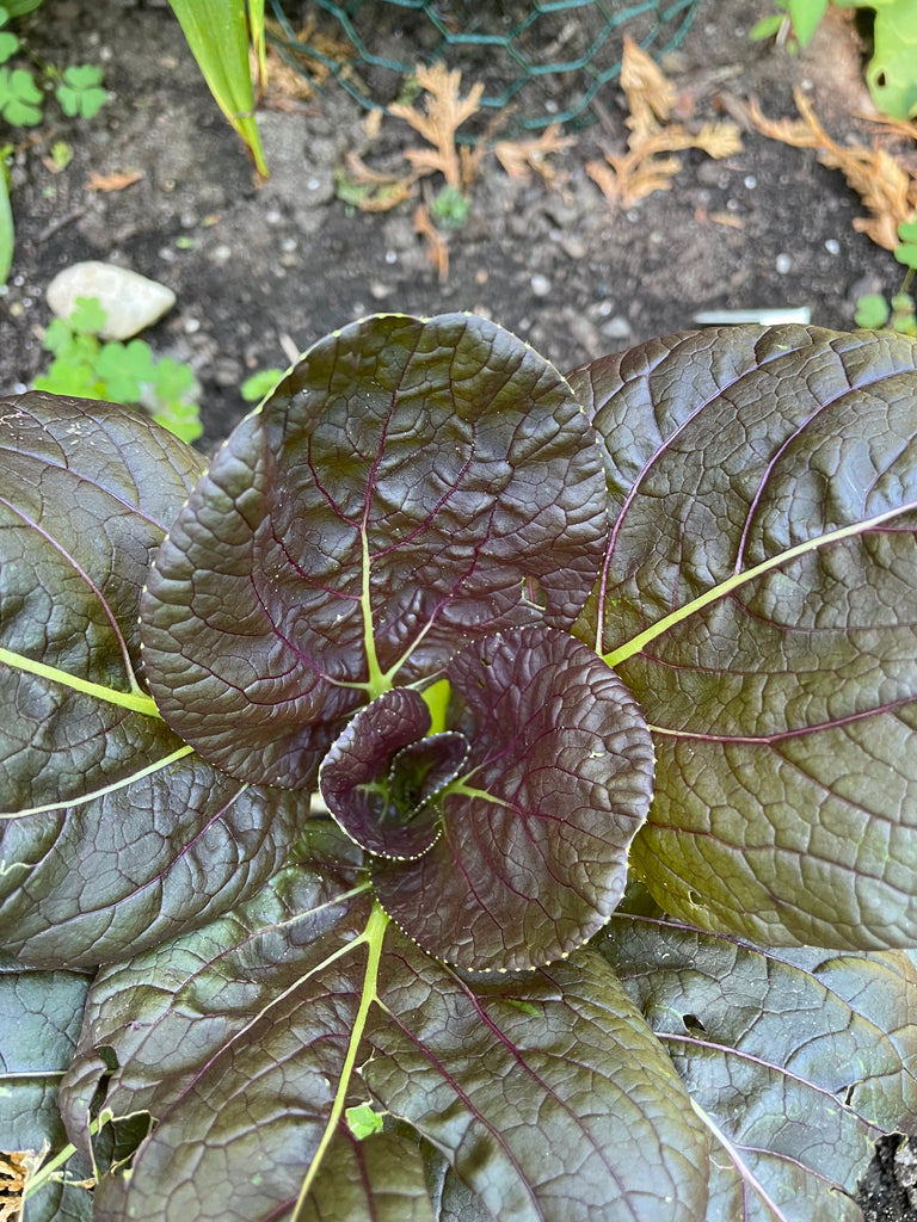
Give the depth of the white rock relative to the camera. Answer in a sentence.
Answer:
Relative to the camera, the white rock sits at a depth of 0.524 meters.
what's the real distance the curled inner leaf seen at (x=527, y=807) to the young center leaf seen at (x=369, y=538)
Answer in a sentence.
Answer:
The direct distance between the curled inner leaf seen at (x=527, y=807) and the young center leaf seen at (x=369, y=538) works out to 0.087 meters.
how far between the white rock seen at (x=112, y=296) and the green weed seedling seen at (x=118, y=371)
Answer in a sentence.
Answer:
Measured point to point, the white rock seen at (x=112, y=296) and the green weed seedling seen at (x=118, y=371) are 0.036 meters apart.
